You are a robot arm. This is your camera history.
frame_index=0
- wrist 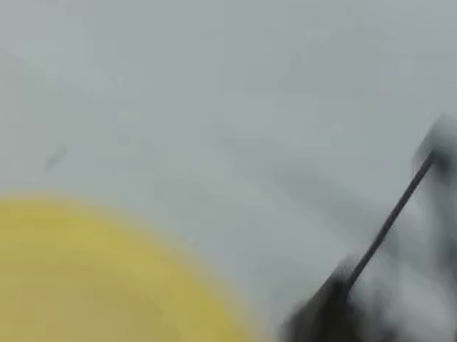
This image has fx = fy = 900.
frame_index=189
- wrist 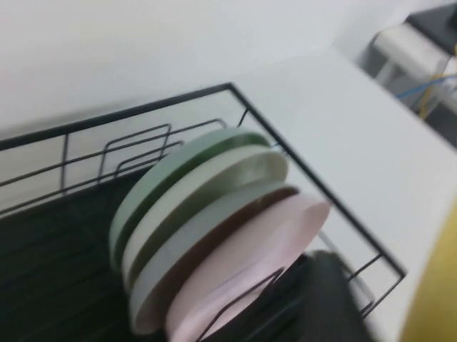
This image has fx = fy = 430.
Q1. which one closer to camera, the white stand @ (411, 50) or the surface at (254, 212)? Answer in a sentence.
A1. The surface at (254, 212) is nearer the lens.

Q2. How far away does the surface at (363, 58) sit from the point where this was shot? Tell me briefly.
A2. Somewhere near 105.1 cm.

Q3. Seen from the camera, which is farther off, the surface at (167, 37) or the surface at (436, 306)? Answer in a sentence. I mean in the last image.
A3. The surface at (167, 37) is further.

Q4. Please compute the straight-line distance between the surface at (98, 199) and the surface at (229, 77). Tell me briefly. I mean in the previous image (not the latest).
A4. Around 12.5 cm, point to point.

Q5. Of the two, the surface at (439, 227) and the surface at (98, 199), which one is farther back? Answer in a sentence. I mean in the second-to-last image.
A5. The surface at (439, 227) lies farther out.

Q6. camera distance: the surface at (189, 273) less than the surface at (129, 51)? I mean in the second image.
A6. yes

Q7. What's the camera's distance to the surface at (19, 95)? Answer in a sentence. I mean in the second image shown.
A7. It's about 47.0 cm away.

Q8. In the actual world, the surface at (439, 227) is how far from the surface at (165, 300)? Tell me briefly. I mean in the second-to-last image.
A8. About 22.9 cm, straight-line.

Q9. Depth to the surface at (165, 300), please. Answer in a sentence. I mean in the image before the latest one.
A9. It's 47.2 cm away.

